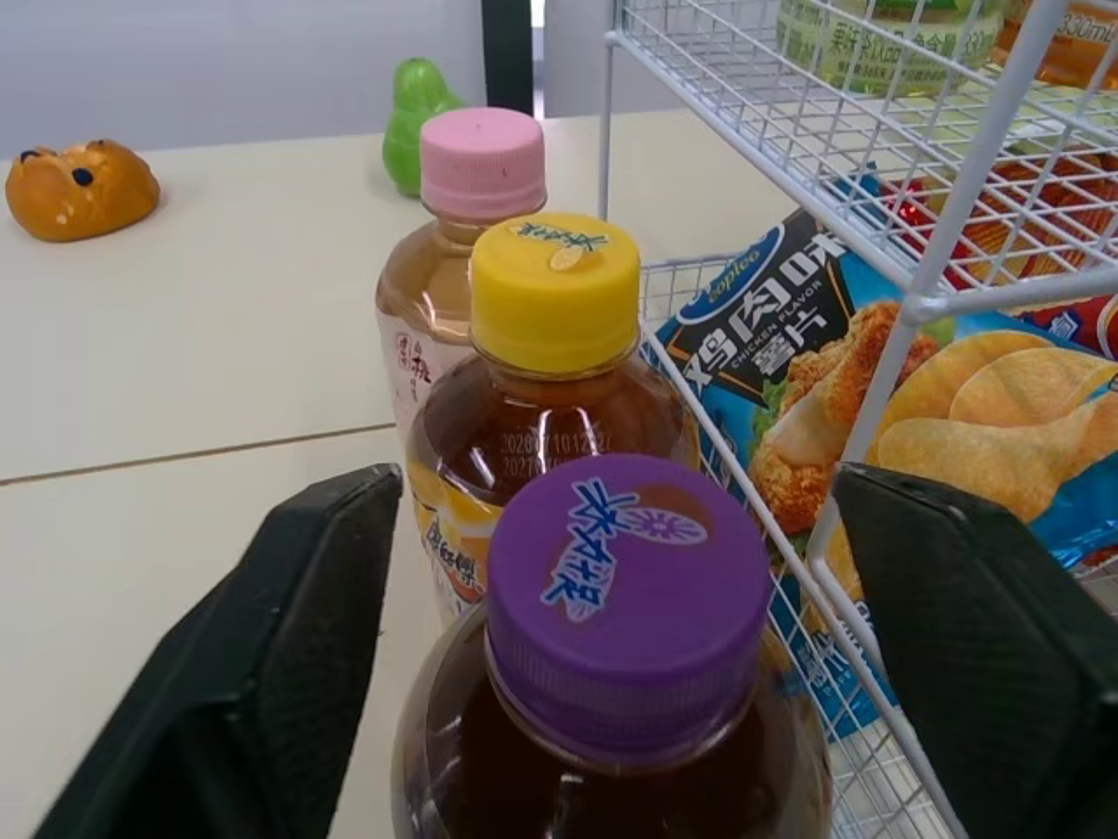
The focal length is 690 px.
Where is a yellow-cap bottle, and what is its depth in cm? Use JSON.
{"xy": [554, 306], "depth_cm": 10.9}
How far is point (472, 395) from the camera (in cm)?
13.2
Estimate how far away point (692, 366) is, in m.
0.251
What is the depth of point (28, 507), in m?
0.270
